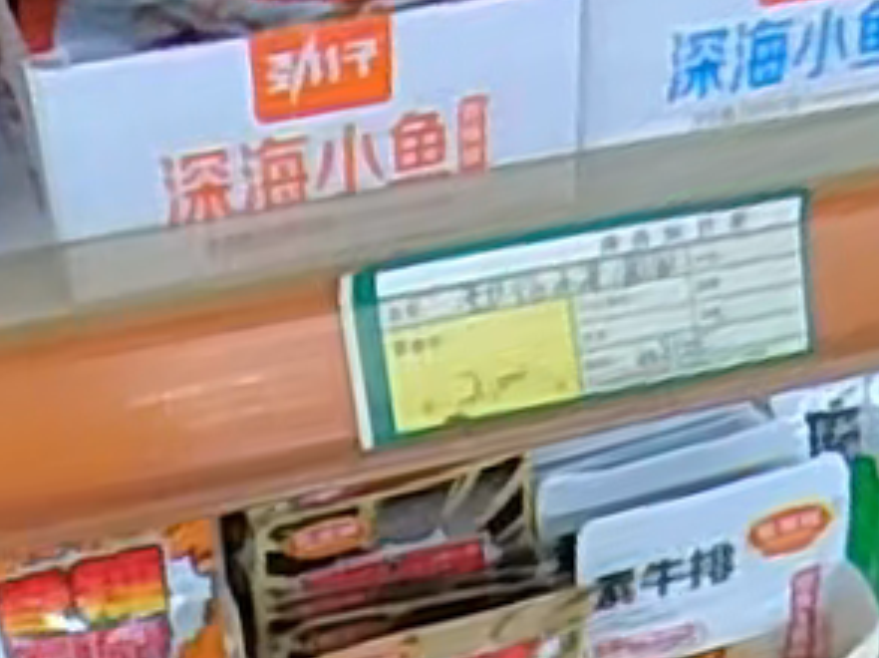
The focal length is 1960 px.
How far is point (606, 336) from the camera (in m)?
0.41
